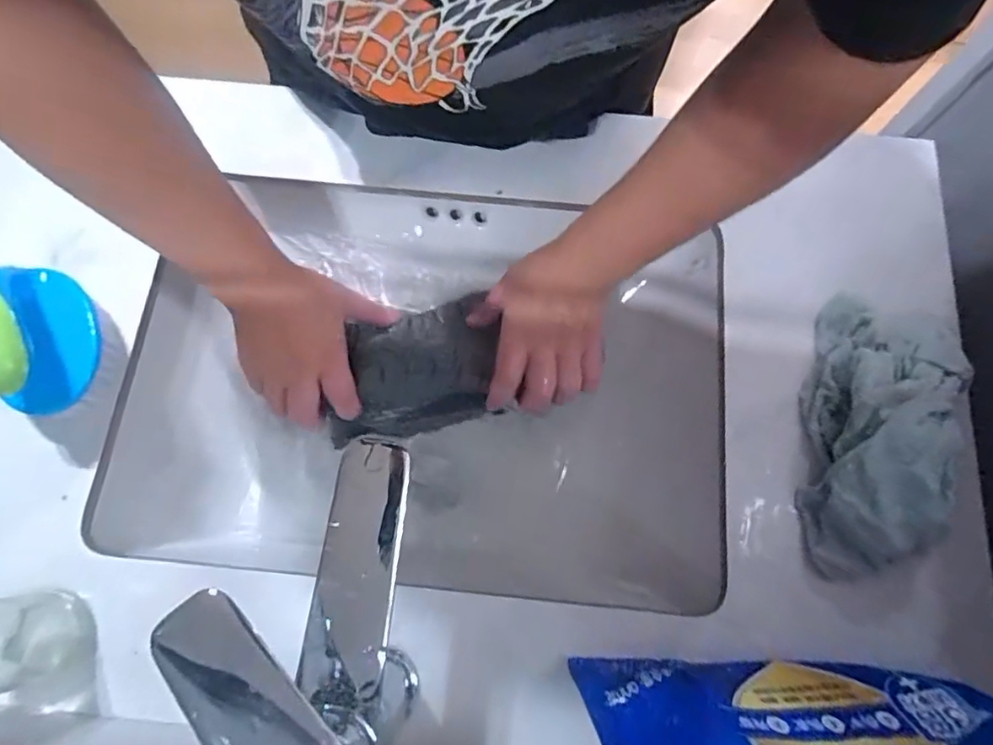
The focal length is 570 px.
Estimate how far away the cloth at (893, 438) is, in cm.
38.2
